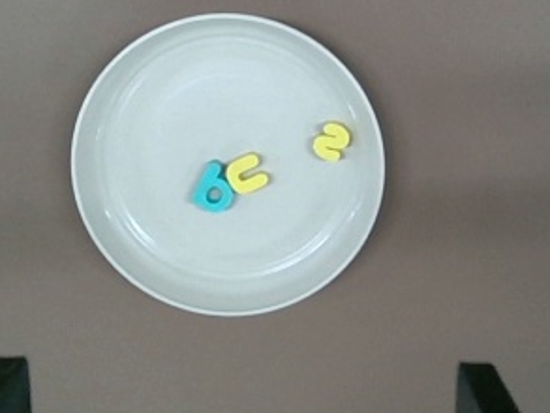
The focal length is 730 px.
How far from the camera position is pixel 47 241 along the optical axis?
0.509 m

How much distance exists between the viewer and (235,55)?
457 mm

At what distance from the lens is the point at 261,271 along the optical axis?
1.645ft

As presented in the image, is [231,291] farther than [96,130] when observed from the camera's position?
Yes

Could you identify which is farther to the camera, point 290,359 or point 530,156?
point 290,359

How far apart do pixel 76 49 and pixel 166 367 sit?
23.2 cm

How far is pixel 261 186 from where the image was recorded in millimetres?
484

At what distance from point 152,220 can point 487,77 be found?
240mm

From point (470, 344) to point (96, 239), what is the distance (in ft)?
0.874

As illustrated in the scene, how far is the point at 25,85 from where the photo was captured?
0.474 metres

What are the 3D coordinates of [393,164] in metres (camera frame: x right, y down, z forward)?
(0.078, -0.028, 0.481)

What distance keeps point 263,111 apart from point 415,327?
0.611 ft

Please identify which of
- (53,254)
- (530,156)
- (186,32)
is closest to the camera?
(186,32)

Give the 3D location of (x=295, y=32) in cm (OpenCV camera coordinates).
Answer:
(1.3, -10.6, 43.4)

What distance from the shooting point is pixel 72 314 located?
0.527 metres

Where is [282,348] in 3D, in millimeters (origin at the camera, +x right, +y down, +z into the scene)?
(6, 98, 528)

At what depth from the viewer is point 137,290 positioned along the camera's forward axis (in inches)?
20.41

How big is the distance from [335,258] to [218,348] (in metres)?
0.112

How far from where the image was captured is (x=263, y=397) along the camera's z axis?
1.777 feet

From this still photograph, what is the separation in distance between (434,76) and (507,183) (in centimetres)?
8.8

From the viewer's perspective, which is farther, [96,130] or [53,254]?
[53,254]

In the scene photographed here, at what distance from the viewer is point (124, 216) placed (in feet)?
1.612

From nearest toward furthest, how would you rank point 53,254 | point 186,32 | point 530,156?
point 186,32
point 530,156
point 53,254
